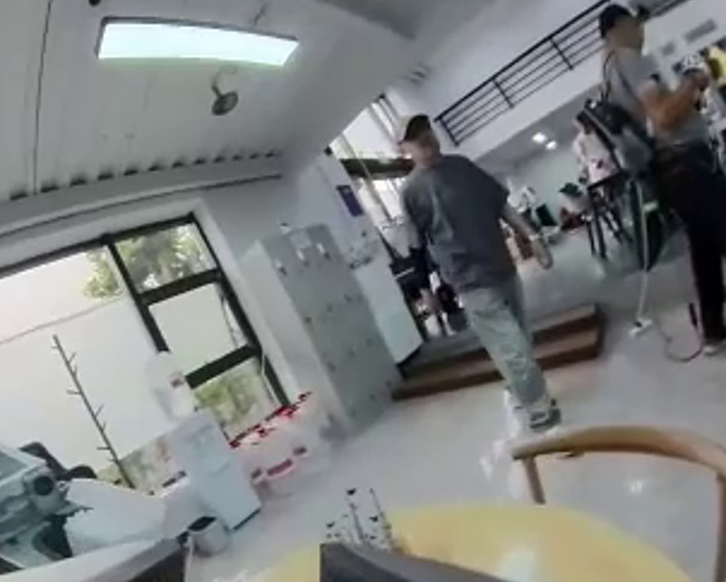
The camera sees the spot at pixel [455, 491] at a depth of 1.68 m.
distance from the spot at pixel [455, 491] to the spot at pixel [260, 414] is roughly 2.22 m
The spot at pixel [123, 49] lies at roughly 1.34 m from the camera.
The range from the camera to the spot at pixel [371, 39] is 3.01 m.
Measured from the camera, the farther of the spot at pixel [260, 414] and the spot at pixel [51, 323] is the spot at pixel [260, 414].
The spot at pixel [556, 414] and the spot at pixel [51, 323] sit about 3.54 m from each other.
Of the spot at pixel [280, 114] and the spot at pixel [556, 414], the one with the larger depth is the spot at pixel [280, 114].
